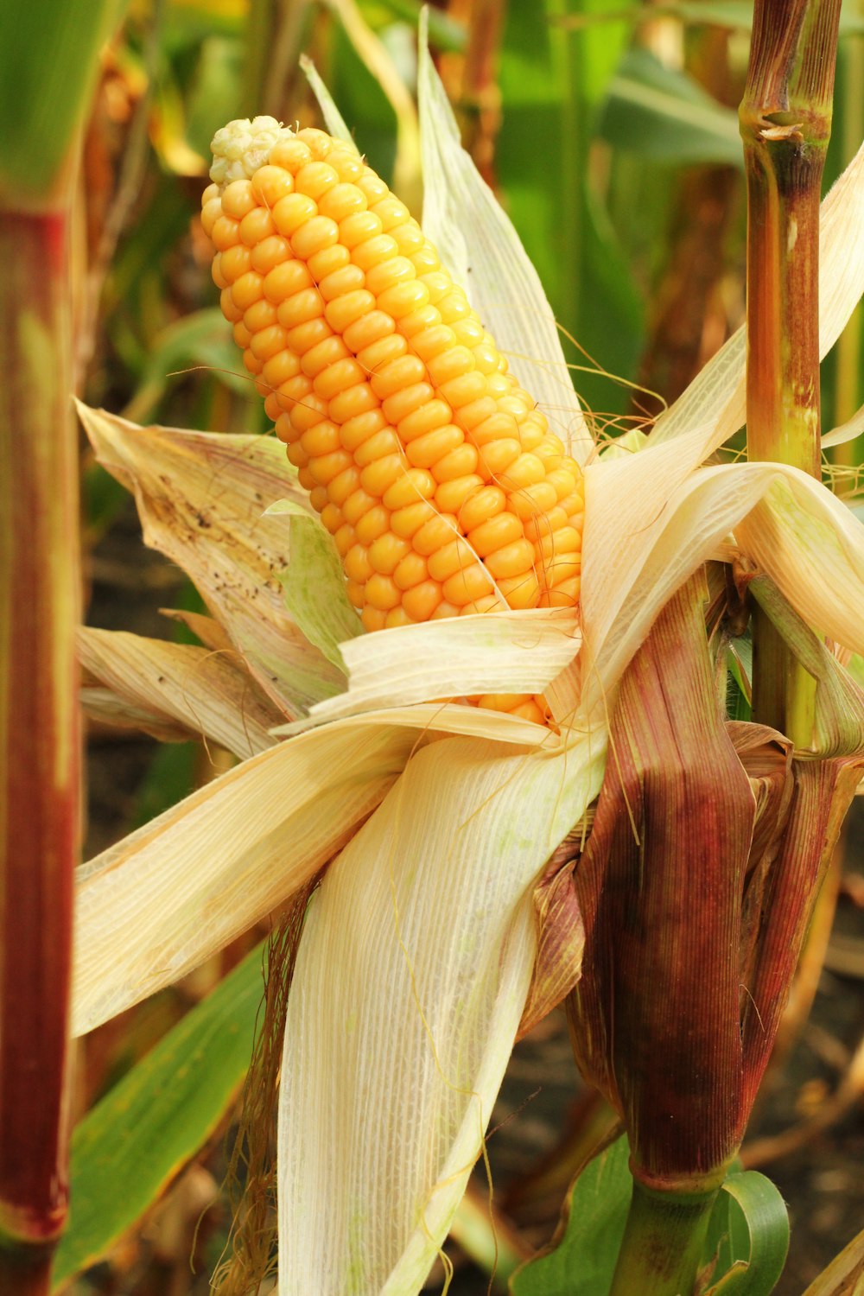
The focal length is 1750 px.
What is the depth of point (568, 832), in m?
0.394
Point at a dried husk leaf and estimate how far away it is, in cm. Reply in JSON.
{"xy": [666, 911], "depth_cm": 38.8}
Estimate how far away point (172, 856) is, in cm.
41.4
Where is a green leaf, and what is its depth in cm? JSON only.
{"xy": [158, 1119], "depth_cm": 57.7}
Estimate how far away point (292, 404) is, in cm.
42.6
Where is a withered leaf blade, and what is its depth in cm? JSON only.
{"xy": [223, 539], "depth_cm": 48.9}
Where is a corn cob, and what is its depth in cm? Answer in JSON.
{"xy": [389, 391], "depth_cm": 42.1}
